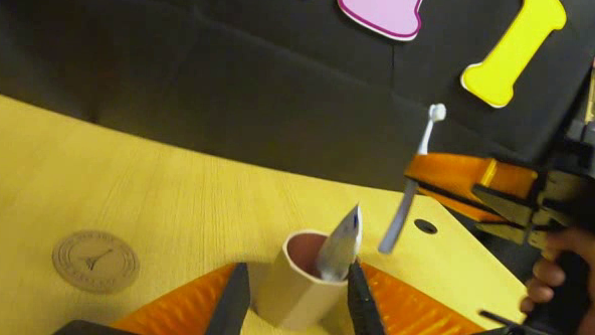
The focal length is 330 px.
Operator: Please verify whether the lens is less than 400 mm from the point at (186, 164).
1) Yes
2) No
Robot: 2)
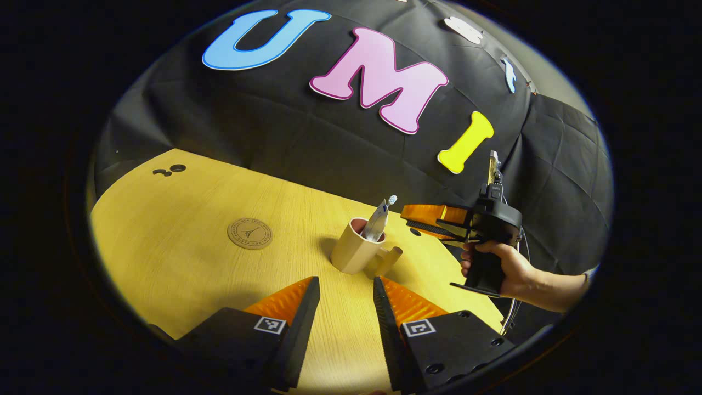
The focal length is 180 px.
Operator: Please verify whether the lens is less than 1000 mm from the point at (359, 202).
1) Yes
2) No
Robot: 1)
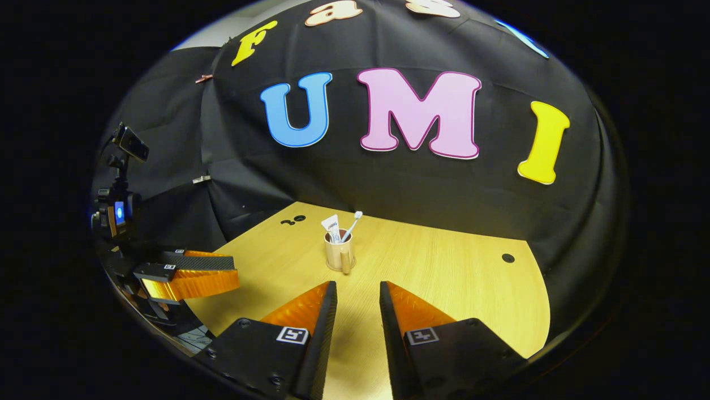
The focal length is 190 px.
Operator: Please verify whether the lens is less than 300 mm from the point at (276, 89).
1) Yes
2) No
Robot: 2)
